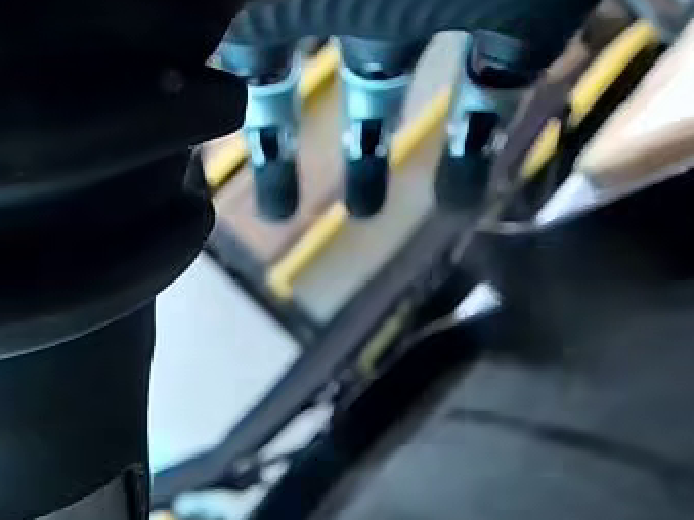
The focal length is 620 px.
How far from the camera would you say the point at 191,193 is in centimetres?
7.3

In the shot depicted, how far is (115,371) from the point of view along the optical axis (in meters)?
0.07

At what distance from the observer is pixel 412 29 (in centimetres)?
9.4

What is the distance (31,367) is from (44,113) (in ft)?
0.10

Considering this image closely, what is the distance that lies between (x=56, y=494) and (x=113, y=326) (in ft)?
0.08

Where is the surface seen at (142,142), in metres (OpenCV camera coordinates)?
(-0.019, -0.011, 0.056)

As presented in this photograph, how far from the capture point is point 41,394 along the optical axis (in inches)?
2.57

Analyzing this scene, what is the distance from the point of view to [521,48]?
103mm

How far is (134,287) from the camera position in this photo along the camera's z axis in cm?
6.3

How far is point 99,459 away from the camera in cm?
7.5

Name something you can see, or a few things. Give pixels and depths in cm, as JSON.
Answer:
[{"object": "glossy black housing", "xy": [629, 473], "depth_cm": 19.7}]

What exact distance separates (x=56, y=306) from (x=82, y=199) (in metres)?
0.01

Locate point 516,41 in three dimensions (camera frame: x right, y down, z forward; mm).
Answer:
(26, -34, 100)

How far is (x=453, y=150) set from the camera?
6.34 inches
